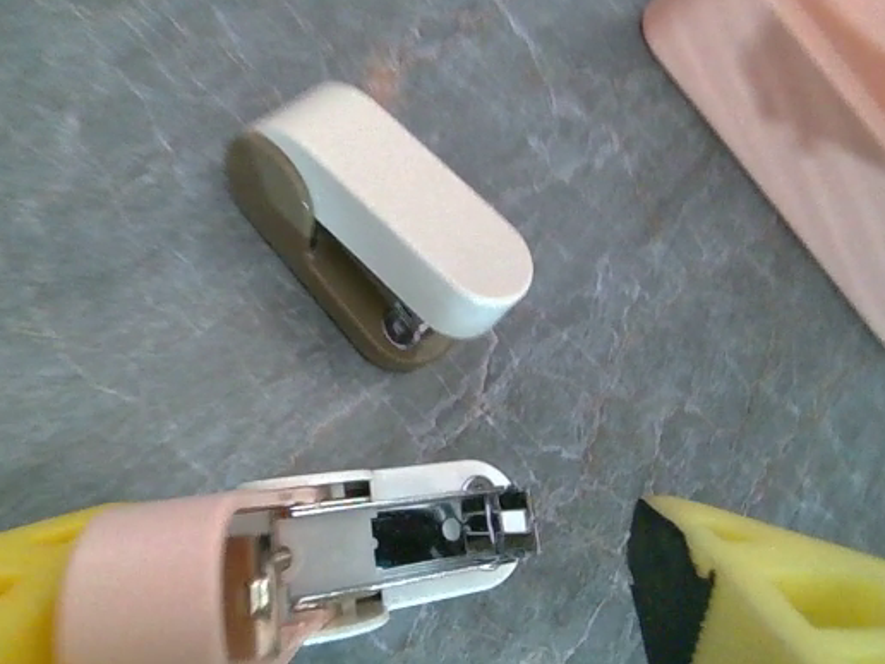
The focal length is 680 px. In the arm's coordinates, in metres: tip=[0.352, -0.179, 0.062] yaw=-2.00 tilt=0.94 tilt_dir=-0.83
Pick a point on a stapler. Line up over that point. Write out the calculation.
Stapler: at (307, 567)
Going straight down, the gripper lands at: (311, 540)
Error right in the picture ~ -0.001 m
Error up in the picture ~ -0.004 m
Picture right, in the arm's axes = (cos(yaw), sin(yaw)) = (cos(-2.00), sin(-2.00)) = (-0.416, -0.909)
Picture up, in the arm's axes = (-sin(yaw), cos(yaw)) = (0.909, -0.416)
Move = error right * picture right + error up * picture up = -0.001 * (-0.416, -0.909) + (-0.004) * (0.909, -0.416) = (-0.003, 0.003) m
New position = tip + move = (0.352, -0.179) + (-0.003, 0.003) = (0.349, -0.176) m
Distance to move = sqrt((-0.003)**2 + 0.003**2) = 0.004 m
Lined up to begin with (within 0.02 m)? 0.004 < 0.02, so yes
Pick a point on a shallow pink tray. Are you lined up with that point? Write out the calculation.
Shallow pink tray: at (829, 96)
Going straight down, the gripper lands at: (311, 540)
Error right in the picture ~ 0.156 m
Error up in the picture ~ 0.131 m
Picture right, in the arm's axes = (cos(yaw), sin(yaw)) = (cos(-2.00), sin(-2.00)) = (-0.416, -0.909)
Picture up, in the arm's axes = (-sin(yaw), cos(yaw)) = (0.909, -0.416)
Move = error right * picture right + error up * picture up = 0.156 * (-0.416, -0.909) + 0.131 * (0.909, -0.416) = (0.054, -0.196) m
New position = tip + move = (0.352, -0.179) + (0.054, -0.196) = (0.406, -0.375) m
Distance to move = sqrt(0.054**2 + (-0.196)**2) = 0.203 m
Lined up (within 0.02 m)? 0.203 >= 0.02, so no
